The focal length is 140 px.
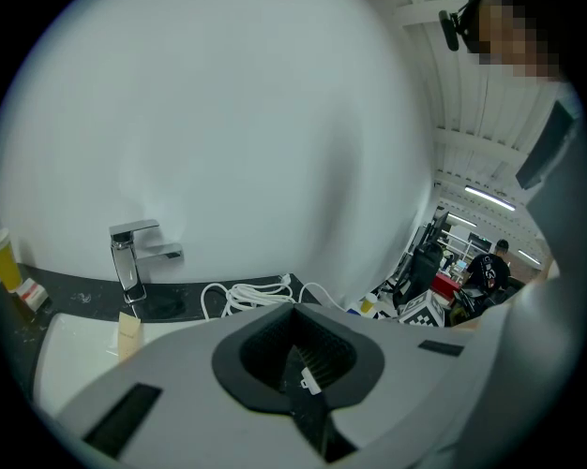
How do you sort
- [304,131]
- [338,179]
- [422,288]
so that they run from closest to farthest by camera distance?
1. [304,131]
2. [338,179]
3. [422,288]

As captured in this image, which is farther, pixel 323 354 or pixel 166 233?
pixel 166 233

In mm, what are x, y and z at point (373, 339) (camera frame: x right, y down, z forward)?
(39, 52, 55)

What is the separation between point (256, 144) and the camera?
0.38m

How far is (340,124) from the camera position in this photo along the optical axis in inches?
19.56

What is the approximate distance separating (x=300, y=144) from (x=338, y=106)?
267mm

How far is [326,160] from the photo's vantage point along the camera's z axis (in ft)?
1.79

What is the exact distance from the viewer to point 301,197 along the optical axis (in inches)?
22.11

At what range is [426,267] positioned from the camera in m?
1.71

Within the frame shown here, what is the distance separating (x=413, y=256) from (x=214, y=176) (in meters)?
2.87

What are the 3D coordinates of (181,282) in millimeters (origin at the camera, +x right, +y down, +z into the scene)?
(-419, 179, 438)

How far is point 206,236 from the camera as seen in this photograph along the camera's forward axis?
1.407 ft

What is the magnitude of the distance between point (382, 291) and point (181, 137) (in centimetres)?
412.3

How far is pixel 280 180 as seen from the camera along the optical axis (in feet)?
1.58

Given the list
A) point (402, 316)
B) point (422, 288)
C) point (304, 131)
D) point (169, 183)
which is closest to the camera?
point (402, 316)

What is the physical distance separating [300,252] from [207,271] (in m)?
0.43

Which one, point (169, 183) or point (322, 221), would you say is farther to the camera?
point (322, 221)

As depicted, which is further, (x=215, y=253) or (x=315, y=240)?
(x=315, y=240)

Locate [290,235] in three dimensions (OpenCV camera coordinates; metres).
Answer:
(-0.014, 0.004, 0.624)

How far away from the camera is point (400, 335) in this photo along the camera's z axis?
53mm

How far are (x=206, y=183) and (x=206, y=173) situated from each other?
2.7cm

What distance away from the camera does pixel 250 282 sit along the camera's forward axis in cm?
58.6

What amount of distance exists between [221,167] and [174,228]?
0.771 ft
